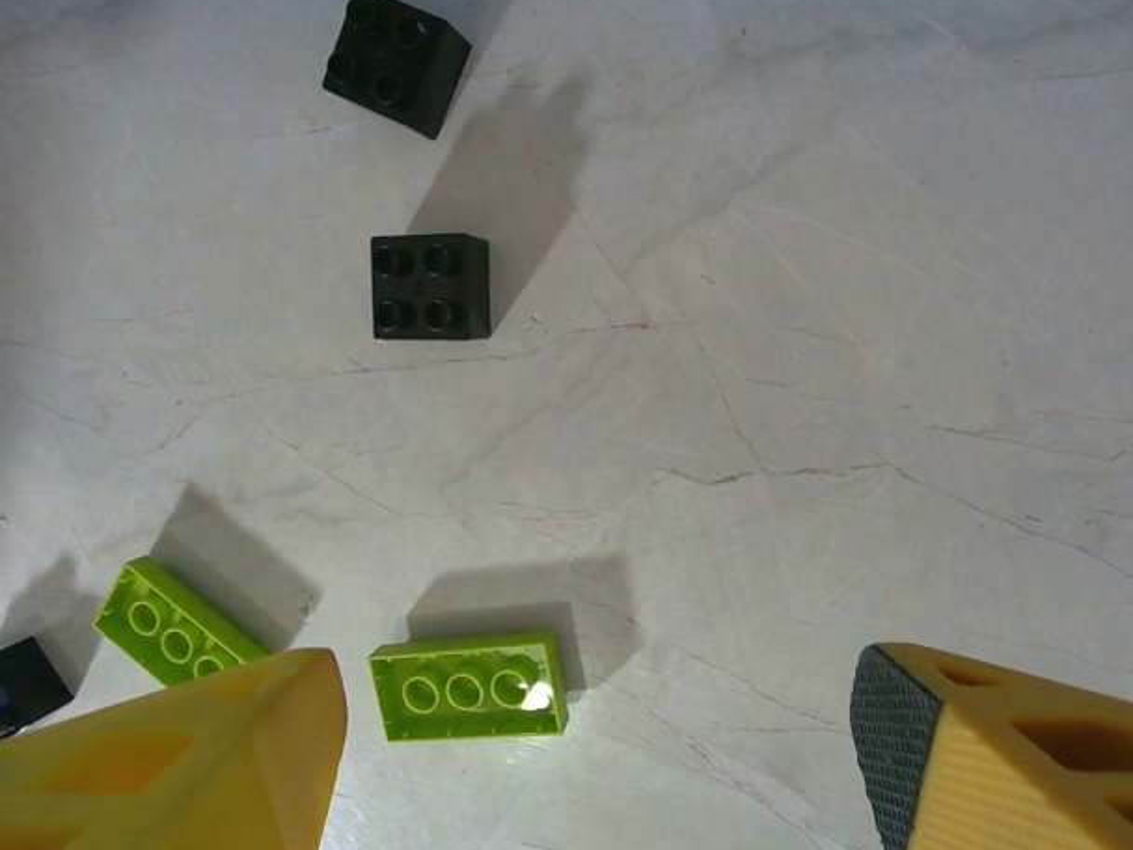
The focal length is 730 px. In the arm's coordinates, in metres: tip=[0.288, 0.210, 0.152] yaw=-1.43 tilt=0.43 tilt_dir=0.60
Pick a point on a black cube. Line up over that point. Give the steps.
Black cube: pixel (399, 58)
Spot straight below the gripper: (684, 488)
Offset right in the picture ~ -0.080 m
Offset up in the picture ~ 0.128 m
Picture right, in the arm's axes = (cos(yaw), sin(yaw)) = (cos(-1.43), sin(-1.43)) = (0.140, -0.990)
Picture up, in the arm's axes = (-sin(yaw), cos(yaw)) = (0.990, 0.140)
Move = offset right * picture right + offset up * picture up = -0.080 * (0.140, -0.990) + 0.128 * (0.990, 0.140) = (0.116, 0.097) m
Target = tip + move = (0.288, 0.210) + (0.116, 0.097) = (0.404, 0.307) m
Length of the move = sqrt(0.116**2 + 0.097**2) = 0.151 m
Already lined up (within 0.02 m)? 0.151 >= 0.02, so no
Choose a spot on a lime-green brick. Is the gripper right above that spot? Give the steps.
Lime-green brick: pixel (151, 617)
Spot straight below the gripper: (684, 488)
Offset right in the picture ~ -0.198 m
Offset up in the picture ~ -0.054 m
Picture right, in the arm's axes = (cos(yaw), sin(yaw)) = (cos(-1.43), sin(-1.43)) = (0.140, -0.990)
Picture up, in the arm's axes = (-sin(yaw), cos(yaw)) = (0.990, 0.140)
Move = offset right * picture right + offset up * picture up = -0.198 * (0.140, -0.990) + (-0.054) * (0.990, 0.140) = (-0.081, 0.188) m
Target = tip + move = (0.288, 0.210) + (-0.081, 0.188) = (0.207, 0.398) m
Length of the move = sqrt((-0.081)**2 + 0.188**2) = 0.205 m
Lined up (within 0.02 m)? 0.205 >= 0.02, so no
